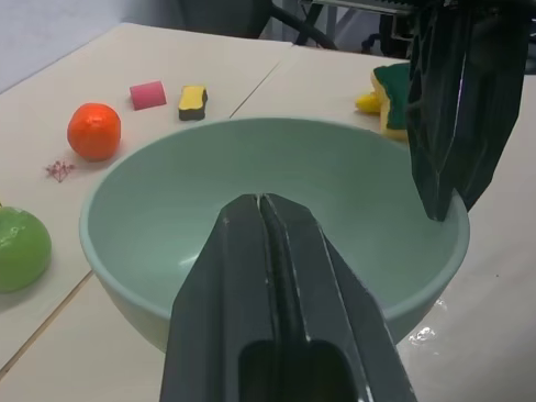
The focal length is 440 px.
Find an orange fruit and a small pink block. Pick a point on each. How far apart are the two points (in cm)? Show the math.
Orange fruit: pixel (95, 131), depth: about 49.1 cm
Small pink block: pixel (146, 93), depth: about 63.4 cm
Difference in the image plane: about 7.8 cm
Depth difference = 63.4 - 49.1 = 14.3 cm
Straight-line distance = sqrt(difference in the image plane^2 + depth difference^2) = sqrt(7.8^2 + 14.3^2) = 16.3 cm
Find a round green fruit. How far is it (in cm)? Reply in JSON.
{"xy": [4, 247], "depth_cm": 33.6}
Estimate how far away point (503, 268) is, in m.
0.378
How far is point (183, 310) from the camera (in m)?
0.066
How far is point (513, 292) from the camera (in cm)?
35.8
